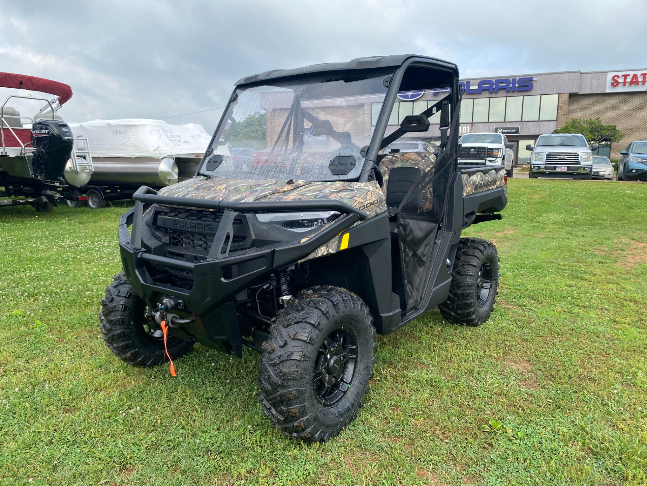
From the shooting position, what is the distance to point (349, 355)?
3.06 meters

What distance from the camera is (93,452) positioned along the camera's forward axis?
8.92ft

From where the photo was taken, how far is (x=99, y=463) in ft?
8.65

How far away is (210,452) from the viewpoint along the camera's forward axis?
2.74 m

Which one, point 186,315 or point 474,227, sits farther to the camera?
point 474,227

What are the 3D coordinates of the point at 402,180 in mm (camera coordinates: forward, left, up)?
(3865, -646, 512)

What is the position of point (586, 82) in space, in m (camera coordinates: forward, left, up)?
(39.59, -21.91, 13.33)

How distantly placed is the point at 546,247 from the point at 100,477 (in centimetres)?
732

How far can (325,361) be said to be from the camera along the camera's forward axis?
9.45ft

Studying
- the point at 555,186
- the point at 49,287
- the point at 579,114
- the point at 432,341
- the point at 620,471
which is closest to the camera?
the point at 620,471

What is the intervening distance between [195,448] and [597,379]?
113 inches

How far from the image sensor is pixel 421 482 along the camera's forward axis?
8.26ft

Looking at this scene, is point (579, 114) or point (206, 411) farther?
point (579, 114)

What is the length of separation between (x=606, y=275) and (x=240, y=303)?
5.37 metres

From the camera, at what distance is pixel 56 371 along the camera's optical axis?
11.7 ft

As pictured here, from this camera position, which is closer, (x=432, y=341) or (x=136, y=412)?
(x=136, y=412)

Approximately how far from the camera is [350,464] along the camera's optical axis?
105 inches

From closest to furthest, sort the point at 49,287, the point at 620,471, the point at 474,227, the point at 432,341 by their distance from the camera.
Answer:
the point at 620,471
the point at 432,341
the point at 49,287
the point at 474,227

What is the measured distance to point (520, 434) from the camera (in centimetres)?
286

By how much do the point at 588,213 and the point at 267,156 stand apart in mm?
9988

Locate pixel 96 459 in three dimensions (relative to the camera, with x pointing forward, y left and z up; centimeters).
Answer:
(266, 127, -121)

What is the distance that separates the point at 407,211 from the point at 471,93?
41553 mm

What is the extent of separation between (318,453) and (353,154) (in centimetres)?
184
